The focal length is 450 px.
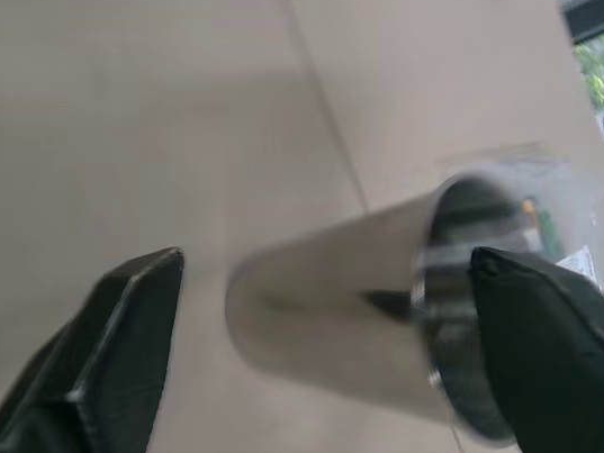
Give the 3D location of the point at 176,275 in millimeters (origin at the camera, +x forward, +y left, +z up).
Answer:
(93, 27, -10)

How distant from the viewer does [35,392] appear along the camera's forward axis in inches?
2.18

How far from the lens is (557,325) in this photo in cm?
7.0

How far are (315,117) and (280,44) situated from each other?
1.63 inches

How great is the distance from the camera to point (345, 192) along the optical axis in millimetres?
231

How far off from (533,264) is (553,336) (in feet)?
0.05

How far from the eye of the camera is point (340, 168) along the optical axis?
0.23 m

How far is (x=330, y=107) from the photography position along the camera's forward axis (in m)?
0.24

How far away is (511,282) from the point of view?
8.3 centimetres

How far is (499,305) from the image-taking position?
0.09m

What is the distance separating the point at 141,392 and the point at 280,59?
18.9 centimetres

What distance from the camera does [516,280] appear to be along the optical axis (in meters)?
0.08

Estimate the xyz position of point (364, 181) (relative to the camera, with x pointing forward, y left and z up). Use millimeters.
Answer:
(242, -34, 25)

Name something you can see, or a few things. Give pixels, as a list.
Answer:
- metal cup [351,323]

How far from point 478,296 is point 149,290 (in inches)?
2.65

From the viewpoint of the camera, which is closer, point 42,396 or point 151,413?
point 42,396
